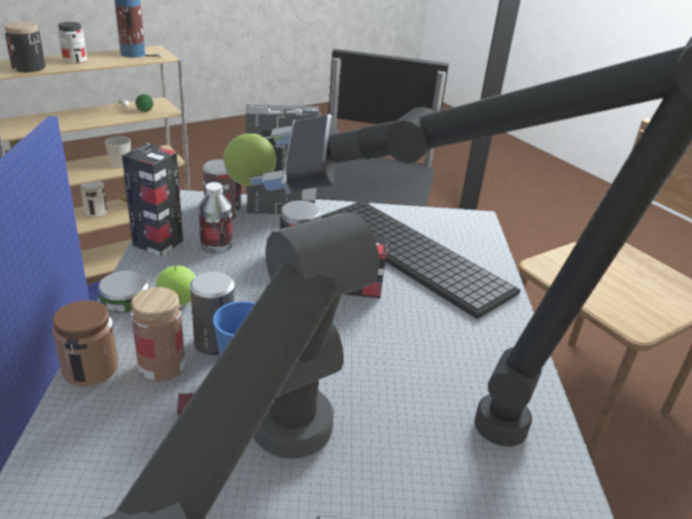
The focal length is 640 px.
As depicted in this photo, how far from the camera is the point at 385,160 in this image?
2486 millimetres

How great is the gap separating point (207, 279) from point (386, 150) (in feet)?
1.114

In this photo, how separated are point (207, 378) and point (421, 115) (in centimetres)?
45.6

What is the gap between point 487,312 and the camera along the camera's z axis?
3.807 feet

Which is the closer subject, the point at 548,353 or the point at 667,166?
the point at 667,166

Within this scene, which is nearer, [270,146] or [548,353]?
[548,353]

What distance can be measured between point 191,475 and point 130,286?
0.631 m

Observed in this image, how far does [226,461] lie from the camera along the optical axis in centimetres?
54.8

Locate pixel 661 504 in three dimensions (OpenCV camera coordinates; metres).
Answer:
(0.870, 0.674, 1.794)

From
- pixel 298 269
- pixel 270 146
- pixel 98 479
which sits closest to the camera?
pixel 298 269

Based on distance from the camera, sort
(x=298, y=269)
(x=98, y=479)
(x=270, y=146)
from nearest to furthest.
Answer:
(x=298, y=269) → (x=98, y=479) → (x=270, y=146)

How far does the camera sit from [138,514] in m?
0.501

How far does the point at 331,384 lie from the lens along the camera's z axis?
98.2cm

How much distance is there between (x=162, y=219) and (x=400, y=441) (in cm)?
61.7

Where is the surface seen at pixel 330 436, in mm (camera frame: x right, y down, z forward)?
(-22, 242, 883)

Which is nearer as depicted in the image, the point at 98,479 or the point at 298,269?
the point at 298,269

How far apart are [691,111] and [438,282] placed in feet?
2.088

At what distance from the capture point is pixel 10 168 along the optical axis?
120.5cm

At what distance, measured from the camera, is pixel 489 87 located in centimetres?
278.6

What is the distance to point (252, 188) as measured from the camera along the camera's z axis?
1.376 metres

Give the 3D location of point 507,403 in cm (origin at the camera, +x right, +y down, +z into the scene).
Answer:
(21.6, 19.3, 86.8)

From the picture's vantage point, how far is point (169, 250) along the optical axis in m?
1.257

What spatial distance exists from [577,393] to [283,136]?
5.255ft
